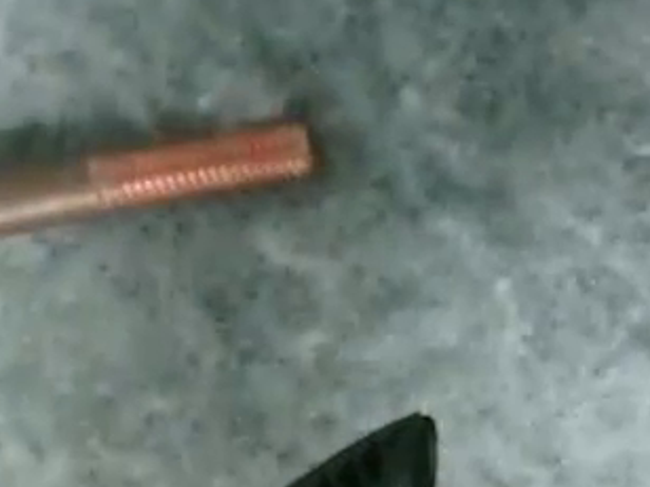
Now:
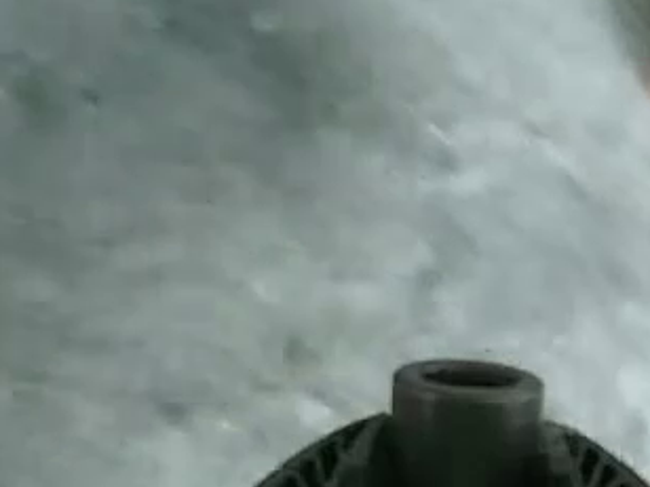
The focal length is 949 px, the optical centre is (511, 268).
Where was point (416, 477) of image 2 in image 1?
moved
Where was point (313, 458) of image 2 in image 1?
on the gripper
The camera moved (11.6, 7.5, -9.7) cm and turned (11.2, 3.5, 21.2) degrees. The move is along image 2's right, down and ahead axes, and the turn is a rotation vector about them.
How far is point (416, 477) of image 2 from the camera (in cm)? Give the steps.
Same point in image 1: it moved, so can't triangulate
Depth ≈ 11.5 cm
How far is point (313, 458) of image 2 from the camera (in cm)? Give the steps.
Same point in image 1: it moves with the camera, so can't triangulate
Depth ≈ 11.7 cm
